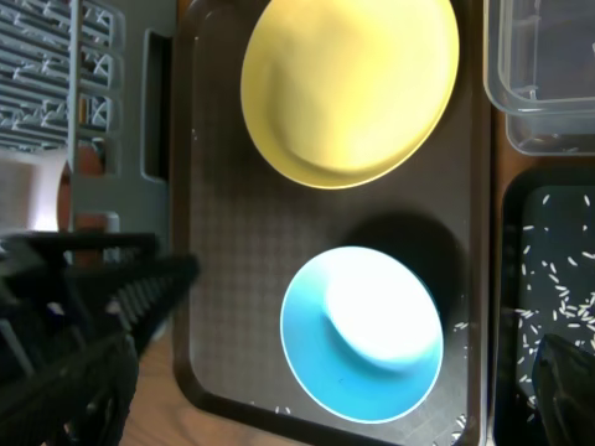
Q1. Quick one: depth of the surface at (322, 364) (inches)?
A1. 12

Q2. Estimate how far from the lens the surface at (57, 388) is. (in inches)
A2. 3

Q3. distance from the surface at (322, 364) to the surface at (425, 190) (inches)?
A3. 6

